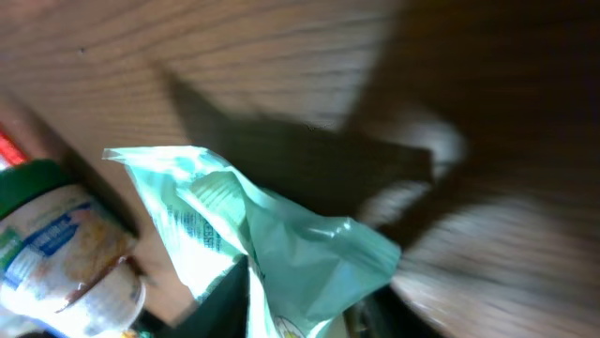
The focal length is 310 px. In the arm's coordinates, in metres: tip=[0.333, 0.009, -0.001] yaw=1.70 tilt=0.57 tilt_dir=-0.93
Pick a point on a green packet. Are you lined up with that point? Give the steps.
Green packet: pixel (322, 259)
Going straight down, the gripper lands at: (316, 247)
Offset right in the image ~ 0.009 m
Offset up in the image ~ 0.019 m, after correcting for the viewing angle (in raw pixels, the point is below the landing spot)
Image right, in the arm's axes = (cos(yaw), sin(yaw)) = (cos(1.70), sin(1.70)) = (-0.129, 0.992)
Image up, in the arm's axes = (-sin(yaw), cos(yaw)) = (-0.992, -0.129)
Move = offset right * image right + offset up * image up = 0.009 * (-0.129, 0.992) + 0.019 * (-0.992, -0.129) = (-0.020, 0.006) m
New position = tip + move = (0.333, 0.009) + (-0.020, 0.006) = (0.313, 0.015) m
Length of the move = sqrt((-0.020)**2 + 0.006**2) = 0.021 m
Lined up (within 0.02 m)? 0.021 >= 0.02, so no
